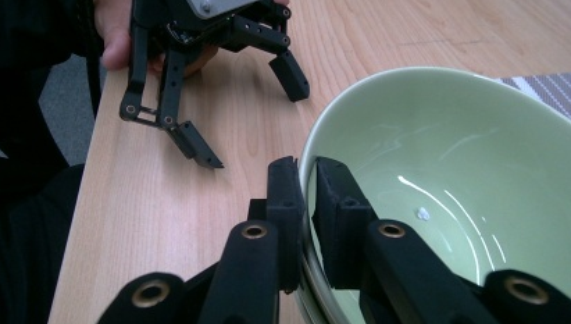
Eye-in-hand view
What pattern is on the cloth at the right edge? Stripes
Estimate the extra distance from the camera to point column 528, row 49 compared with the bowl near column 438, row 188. 0.15m.
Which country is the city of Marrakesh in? Marrakesh is in Morocco.
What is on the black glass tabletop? The tabletop is light wood-grained, not black glass.
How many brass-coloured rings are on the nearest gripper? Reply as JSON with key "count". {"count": 4}
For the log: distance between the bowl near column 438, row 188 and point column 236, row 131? 0.15m.
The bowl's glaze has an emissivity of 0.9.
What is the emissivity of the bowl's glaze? The emissivity of the bowl's glaze is 0.9.
